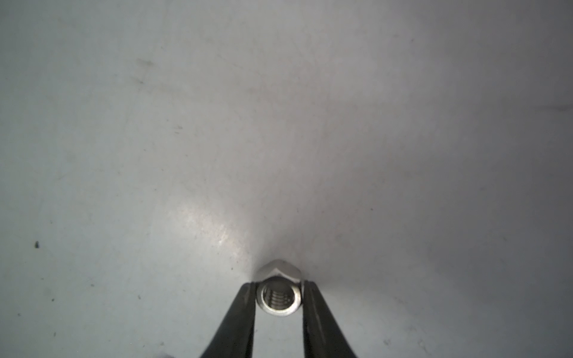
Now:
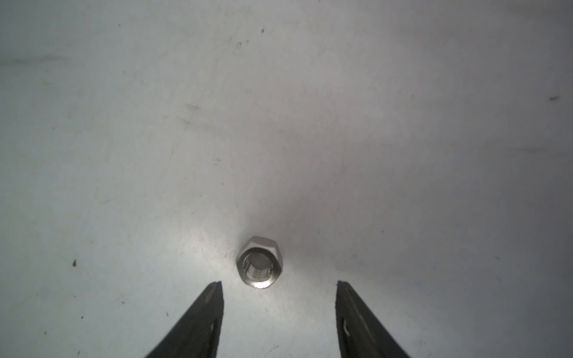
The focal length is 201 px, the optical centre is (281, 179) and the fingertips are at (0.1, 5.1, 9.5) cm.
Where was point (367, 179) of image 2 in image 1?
[355, 147]
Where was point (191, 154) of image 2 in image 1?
[148, 120]
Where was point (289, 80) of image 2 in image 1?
[258, 23]
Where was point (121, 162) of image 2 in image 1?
[70, 131]
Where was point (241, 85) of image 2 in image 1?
[200, 32]
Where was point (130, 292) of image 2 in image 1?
[99, 274]
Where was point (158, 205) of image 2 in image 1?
[117, 181]
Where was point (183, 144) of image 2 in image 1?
[138, 109]
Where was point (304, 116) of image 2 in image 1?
[278, 71]
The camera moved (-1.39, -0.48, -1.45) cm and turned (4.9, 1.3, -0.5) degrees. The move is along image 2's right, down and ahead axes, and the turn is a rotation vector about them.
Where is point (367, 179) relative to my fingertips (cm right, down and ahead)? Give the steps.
In image 1: (355, 147)
Lens distortion: small
With the camera's turn undone = (355, 147) rotated by (-4.9, -1.3, 0.5) degrees = (349, 165)
Disparity in x = 349 - 367 = -18 px
Pixels from centre = 349 - 281 = 68 px
Depth = (focal length * move right - pixels from centre * move ahead) / disparity = (201 * (-1.39) - 68 * (-1.45)) / (-18) = (-279.39 - (-98.6)) / (-18) = -180.79 / (-18) = 10.0 cm
Right of the camera = (x - centre x) * depth / focal length = (367 - 281) * 10.0 / 201 = 4.3 cm
Down from the camera = (y - centre y) * depth / focal length = (179 - 179) * 10.0 / 201 = 0.0 cm
From the fingertips = (right, down, depth) - fingertips = (4.3, 0.0, 10.0) - (0.1, 5.1, 9.5) = (4.2, -5.1, 0.5) cm
Between the fingers? no
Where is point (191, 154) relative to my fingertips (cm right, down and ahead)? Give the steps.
In image 1: (148, 120)
Lens distortion: small
With the camera's turn undone = (148, 120) rotated by (-4.9, -1.3, 0.5) degrees = (145, 136)
Disparity in x = 145 - 191 = -46 px
Pixels from centre = 145 - 281 = -136 px
Depth = (focal length * move right - pixels from centre * move ahead) / disparity = (201 * (-1.39) - (-136) * (-1.45)) / (-46) = (-279.39 - 197.2) / (-46) = -476.59 / (-46) = 10.4 cm
Right of the camera = (x - centre x) * depth / focal length = (191 - 281) * 10.4 / 201 = -4.7 cm
Down from the camera = (y - centre y) * depth / focal length = (154 - 179) * 10.4 / 201 = -1.3 cm
From the fingertips = (right, down, depth) - fingertips = (-4.7, -1.3, 10.4) - (0.1, 5.1, 9.5) = (-4.8, -6.4, 0.9) cm
Between the fingers? no
